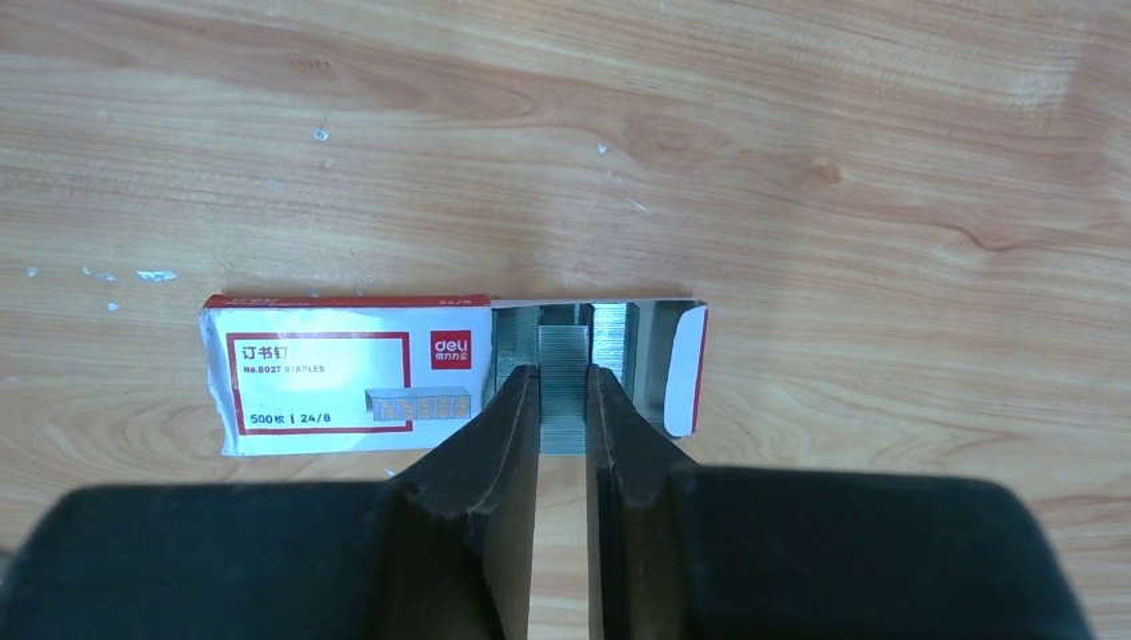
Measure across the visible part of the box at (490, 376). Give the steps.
True size ~ 12.7 cm
Endpoints: (208, 376), (699, 376)
Apparent size = 699 - 208 = 491 px
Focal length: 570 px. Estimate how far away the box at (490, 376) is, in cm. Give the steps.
Distance from the camera = focal length * true size / apparent size = 570 * 12.7 / 491 = 14.7 cm
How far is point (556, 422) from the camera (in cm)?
15.5
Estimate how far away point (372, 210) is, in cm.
14.3
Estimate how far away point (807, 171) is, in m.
0.16
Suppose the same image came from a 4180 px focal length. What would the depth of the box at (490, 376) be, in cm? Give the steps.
Distance from the camera = focal length * true size / apparent size = 4180 * 12.7 / 491 = 108.1 cm
